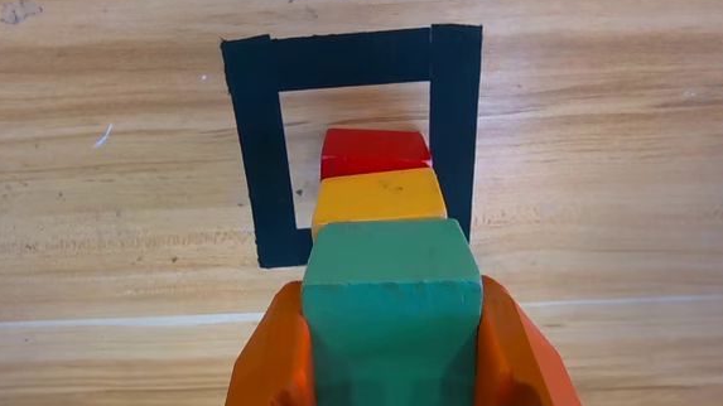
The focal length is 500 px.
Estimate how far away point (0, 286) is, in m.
0.254
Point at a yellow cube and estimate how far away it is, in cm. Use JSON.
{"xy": [399, 194], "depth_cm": 15.4}
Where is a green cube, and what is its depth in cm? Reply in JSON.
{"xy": [390, 286], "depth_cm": 11.1}
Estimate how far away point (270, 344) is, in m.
0.109
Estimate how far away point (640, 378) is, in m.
0.277
